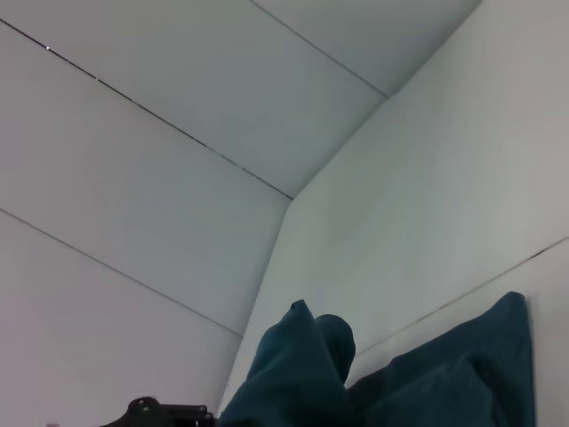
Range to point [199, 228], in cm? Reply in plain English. Its depth is about 118.1 centimeters.
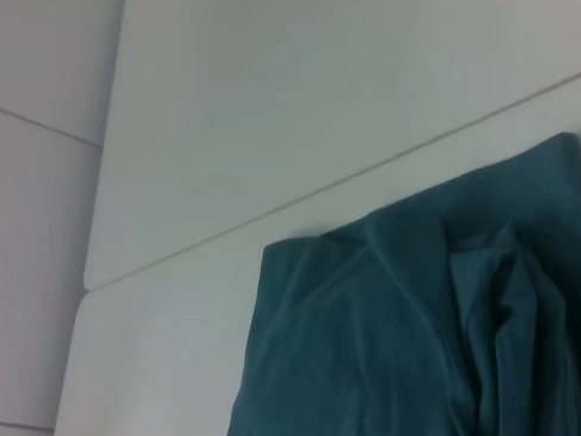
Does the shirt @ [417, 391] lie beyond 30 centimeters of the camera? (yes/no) Yes
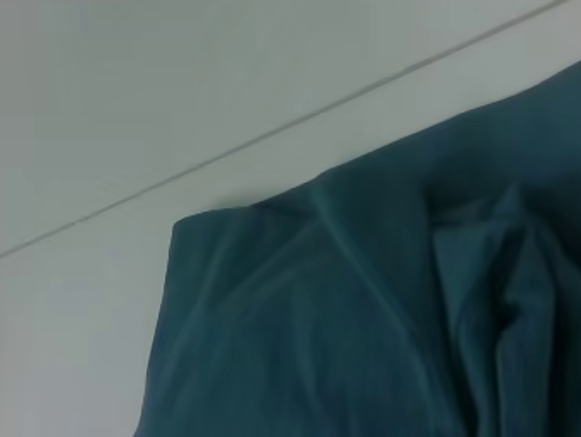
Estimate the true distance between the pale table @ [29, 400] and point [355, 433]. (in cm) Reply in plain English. Around 36.6 centimeters.
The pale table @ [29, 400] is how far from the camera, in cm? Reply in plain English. The camera is 70.2 centimeters from the pale table @ [29, 400].
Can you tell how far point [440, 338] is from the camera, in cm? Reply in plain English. I'd estimate 38.7 centimeters.
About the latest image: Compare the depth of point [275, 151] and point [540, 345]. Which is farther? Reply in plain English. Point [275, 151] is deeper.
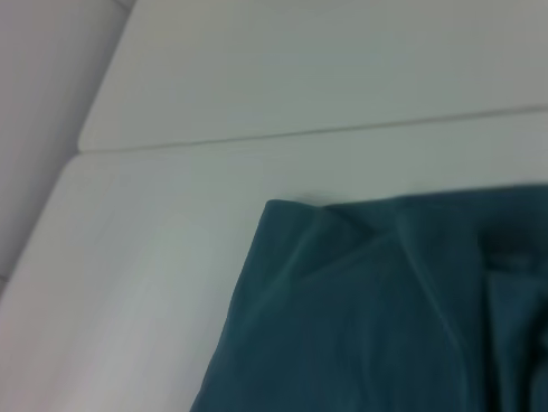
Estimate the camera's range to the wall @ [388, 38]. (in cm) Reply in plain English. The camera is 54.5 centimeters from the wall @ [388, 38].
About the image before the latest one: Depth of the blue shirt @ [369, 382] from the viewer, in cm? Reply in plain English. 40.6 centimeters, roughly.
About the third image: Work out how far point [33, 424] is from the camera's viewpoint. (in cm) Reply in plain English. That's 68.9 centimeters.
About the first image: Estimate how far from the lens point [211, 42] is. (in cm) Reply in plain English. Somewhere near 105.6 centimeters.
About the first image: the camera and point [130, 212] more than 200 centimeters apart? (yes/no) No
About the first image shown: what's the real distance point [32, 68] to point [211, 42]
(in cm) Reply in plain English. Best guess: 37.6 centimeters.
